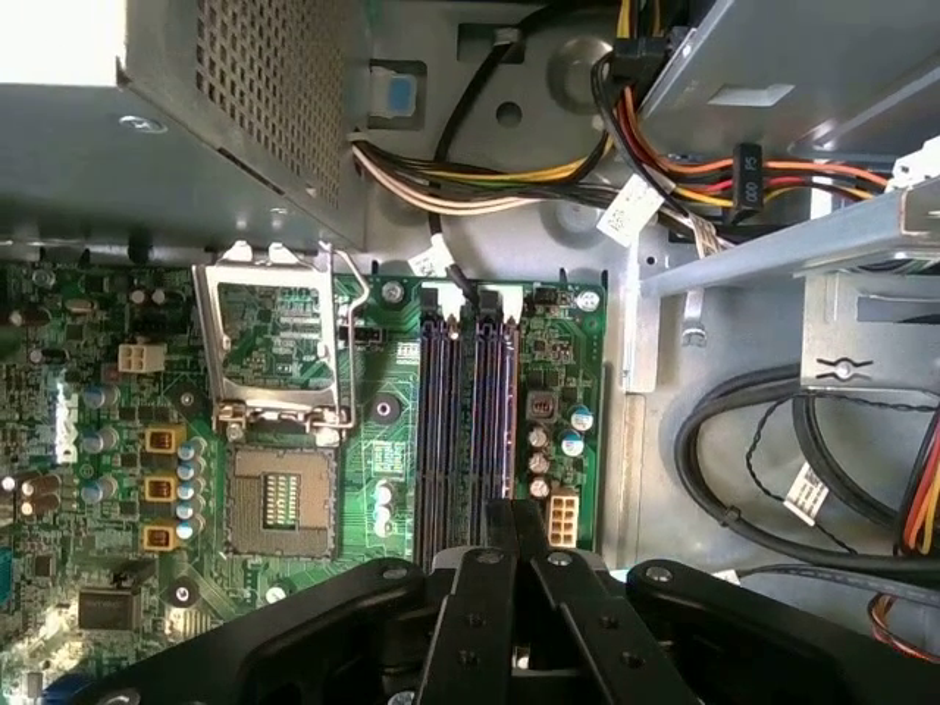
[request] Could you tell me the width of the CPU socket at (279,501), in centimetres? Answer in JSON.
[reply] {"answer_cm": 4.0}
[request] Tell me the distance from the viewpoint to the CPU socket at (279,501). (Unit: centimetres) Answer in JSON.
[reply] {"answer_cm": 21.9}
